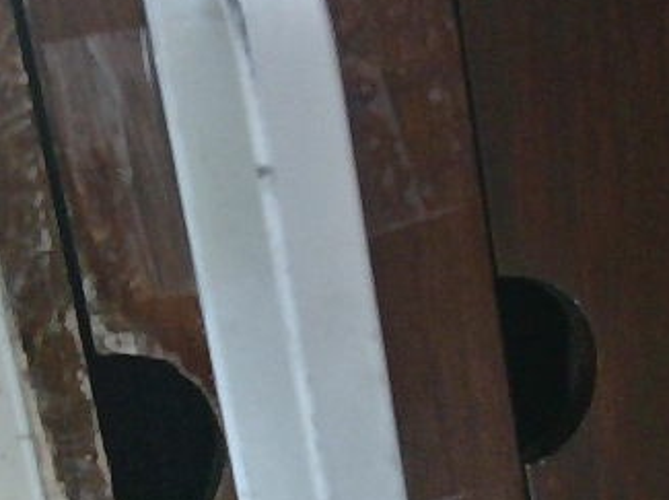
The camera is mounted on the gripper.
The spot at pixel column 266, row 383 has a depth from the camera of 0.171 metres.
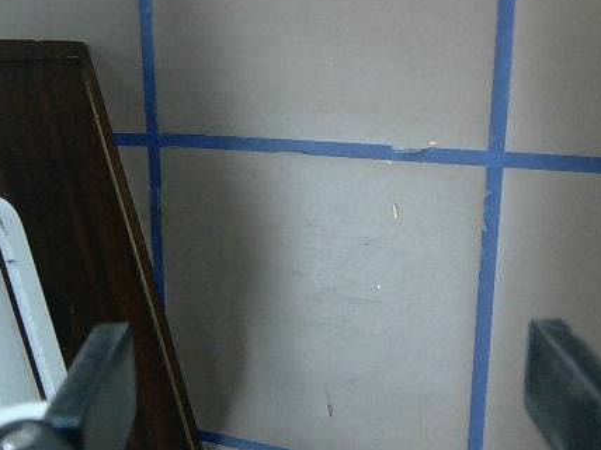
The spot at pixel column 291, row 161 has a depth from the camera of 0.445 metres.
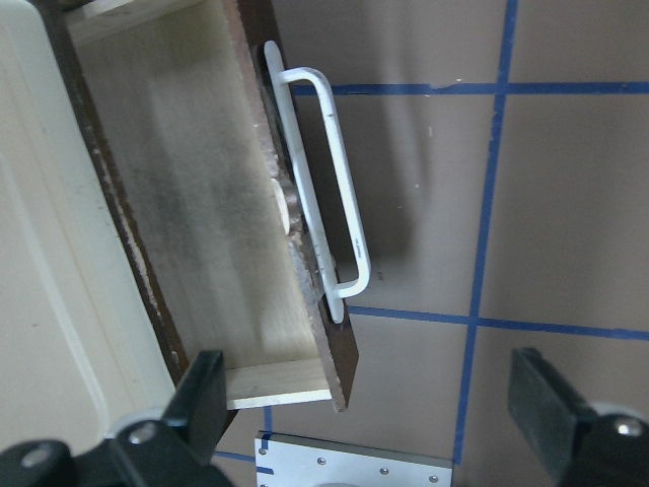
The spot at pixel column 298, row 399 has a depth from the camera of 0.372 metres.
